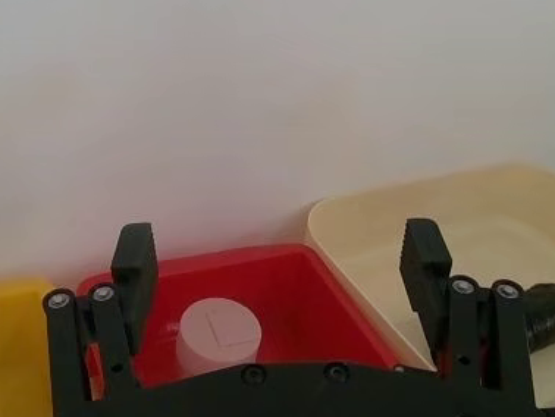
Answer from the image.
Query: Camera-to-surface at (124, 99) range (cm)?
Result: about 33.2 centimeters
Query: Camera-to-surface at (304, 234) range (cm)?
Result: about 52.3 centimeters
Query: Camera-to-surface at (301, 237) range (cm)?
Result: about 52.3 centimeters
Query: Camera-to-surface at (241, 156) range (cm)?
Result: about 41.9 centimeters
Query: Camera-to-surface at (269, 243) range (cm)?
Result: about 50.0 centimeters
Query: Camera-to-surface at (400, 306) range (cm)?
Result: about 54.9 centimeters
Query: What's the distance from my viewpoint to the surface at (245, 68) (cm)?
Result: about 37.3 centimeters
